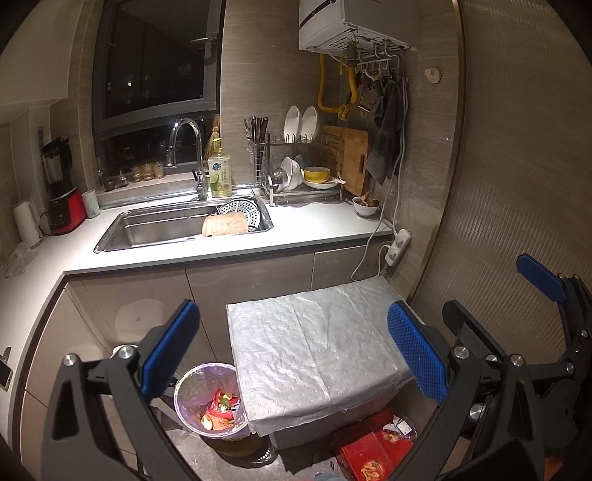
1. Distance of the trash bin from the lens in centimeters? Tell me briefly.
It's about 66.3cm away.
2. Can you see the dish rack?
Yep.
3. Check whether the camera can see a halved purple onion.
Nope.
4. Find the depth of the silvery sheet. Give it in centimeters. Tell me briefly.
Estimated at 59.7cm.
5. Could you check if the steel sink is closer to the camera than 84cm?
Nope.
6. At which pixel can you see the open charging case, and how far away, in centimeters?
The camera can't see the open charging case from here.
